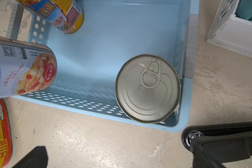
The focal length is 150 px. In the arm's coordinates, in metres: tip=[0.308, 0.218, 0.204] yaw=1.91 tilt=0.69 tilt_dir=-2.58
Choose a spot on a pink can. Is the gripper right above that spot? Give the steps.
Pink can: pixel (1, 71)
Where the gripper would land: (138, 123)
Offset right in the image ≈ -0.121 m
Offset up in the image ≈ 0.059 m
Image right, in the arm's axes = (cos(yaw), sin(yaw)) = (cos(1.91), sin(1.91)) = (-0.333, 0.943)
Image up, in the arm's axes = (-sin(yaw), cos(yaw)) = (-0.943, -0.333)
Move = offset right × image right + offset up × image up = -0.121 × (-0.333, 0.943) + 0.059 × (-0.943, -0.333) = (-0.015, -0.134) m
New position = tip + move = (0.308, 0.218) + (-0.015, -0.134) = (0.293, 0.084) m
Distance to move = √((-0.015)² + (-0.134)²) = 0.135 m
Lined up (within 0.02 m)? 0.135 ≥ 0.02, so no
